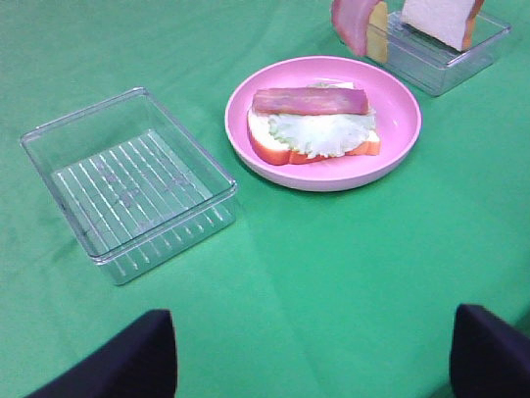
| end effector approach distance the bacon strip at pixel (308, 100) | 442 mm |
